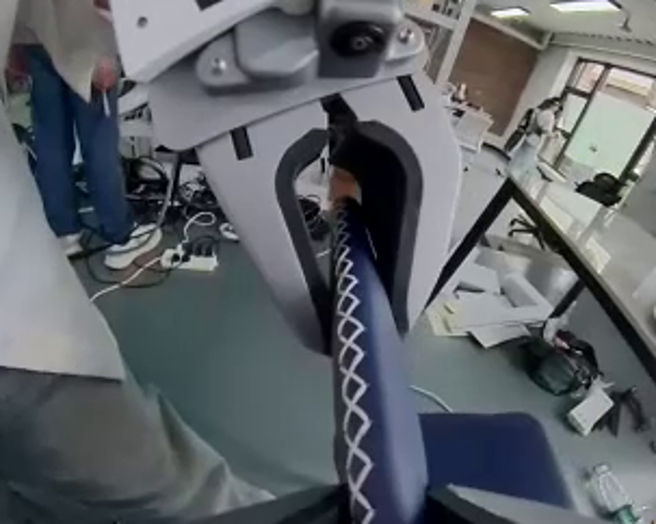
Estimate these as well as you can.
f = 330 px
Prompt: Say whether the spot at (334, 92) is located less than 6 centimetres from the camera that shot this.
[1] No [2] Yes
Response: 1

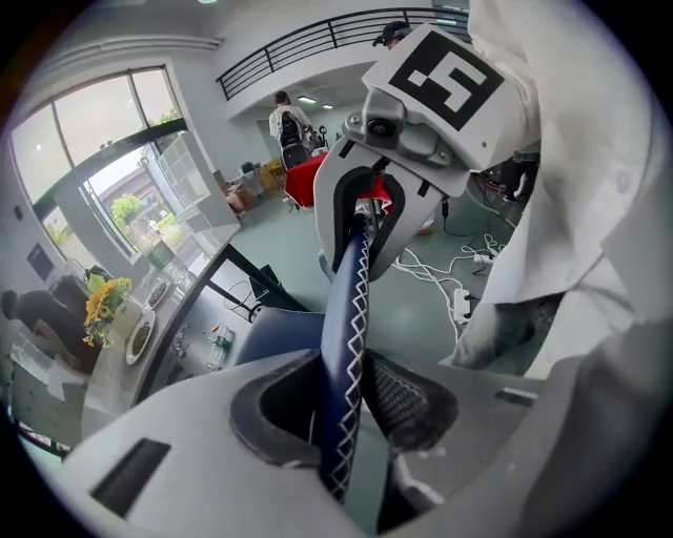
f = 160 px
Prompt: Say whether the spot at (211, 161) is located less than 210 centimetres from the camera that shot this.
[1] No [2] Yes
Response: 1

